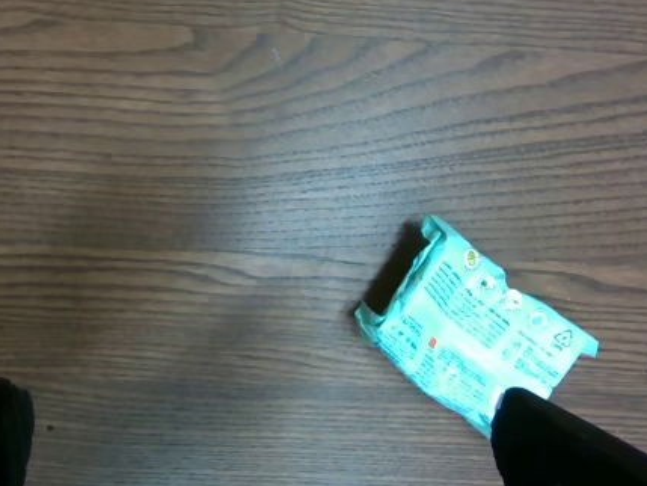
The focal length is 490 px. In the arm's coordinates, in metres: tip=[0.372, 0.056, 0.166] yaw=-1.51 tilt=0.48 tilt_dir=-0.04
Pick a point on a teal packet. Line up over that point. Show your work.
Teal packet: pixel (472, 338)
Spot straight below the gripper: (240, 305)
Error right in the picture ≈ 0.118 m
Error up in the picture ≈ -0.015 m
Picture right, in the arm's axes = (cos(yaw), sin(yaw)) = (cos(-1.51), sin(-1.51)) = (0.061, -0.998)
Picture up, in the arm's axes = (-sin(yaw), cos(yaw)) = (0.998, 0.061)
Move = error right × picture right + error up × picture up = 0.118 × (0.061, -0.998) + (-0.015) × (0.998, 0.061) = (-0.008, -0.119) m
New position = tip + move = (0.372, 0.056) + (-0.008, -0.119) = (0.364, -0.063) m
Length of the move = √((-0.008)² + (-0.119)²) = 0.119 m
Lined up already (within 0.02 m)? 0.119 ≥ 0.02, so no
